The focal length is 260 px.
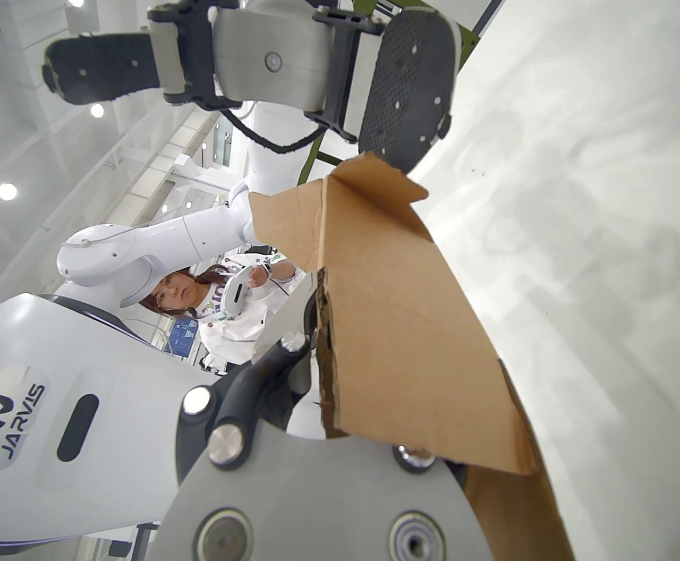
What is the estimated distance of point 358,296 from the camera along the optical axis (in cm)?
7.0

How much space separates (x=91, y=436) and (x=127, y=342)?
118mm

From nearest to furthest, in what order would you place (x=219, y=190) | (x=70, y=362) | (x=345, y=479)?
(x=345, y=479) < (x=70, y=362) < (x=219, y=190)

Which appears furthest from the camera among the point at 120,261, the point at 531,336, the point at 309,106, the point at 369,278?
the point at 120,261

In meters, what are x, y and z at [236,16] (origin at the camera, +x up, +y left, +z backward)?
(0.112, 0.045, -0.106)

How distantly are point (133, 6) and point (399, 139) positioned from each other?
6062 millimetres

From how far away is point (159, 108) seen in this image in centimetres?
477.8

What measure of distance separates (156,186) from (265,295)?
202.43 inches

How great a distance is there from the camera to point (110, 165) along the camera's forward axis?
4173mm

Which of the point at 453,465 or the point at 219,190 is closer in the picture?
the point at 453,465

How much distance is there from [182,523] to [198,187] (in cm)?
598.1

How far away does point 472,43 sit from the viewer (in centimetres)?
52.5

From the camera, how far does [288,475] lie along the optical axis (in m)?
0.05

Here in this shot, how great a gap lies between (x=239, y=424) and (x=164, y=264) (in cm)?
48.5

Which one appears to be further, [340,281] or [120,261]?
[120,261]

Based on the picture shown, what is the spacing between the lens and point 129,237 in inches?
15.98

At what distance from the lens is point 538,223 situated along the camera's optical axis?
0.768 ft

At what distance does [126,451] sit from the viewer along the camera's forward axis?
274 mm

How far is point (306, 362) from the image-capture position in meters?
0.08

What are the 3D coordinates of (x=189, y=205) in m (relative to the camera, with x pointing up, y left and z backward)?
(1.210, 2.953, -5.049)

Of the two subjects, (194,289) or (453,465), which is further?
(194,289)

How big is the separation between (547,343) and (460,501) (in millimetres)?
222

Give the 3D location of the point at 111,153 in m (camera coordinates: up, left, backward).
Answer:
(1.943, 3.904, -4.164)
